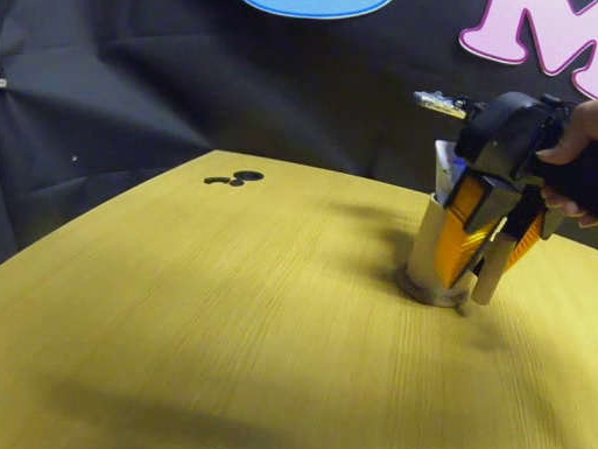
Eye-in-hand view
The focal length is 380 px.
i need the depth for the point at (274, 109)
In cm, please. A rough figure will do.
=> 69
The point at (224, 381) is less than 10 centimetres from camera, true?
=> no
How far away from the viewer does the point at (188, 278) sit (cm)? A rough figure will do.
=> 35
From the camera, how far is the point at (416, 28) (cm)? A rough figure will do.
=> 53
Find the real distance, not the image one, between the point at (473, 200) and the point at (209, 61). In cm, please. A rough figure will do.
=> 59
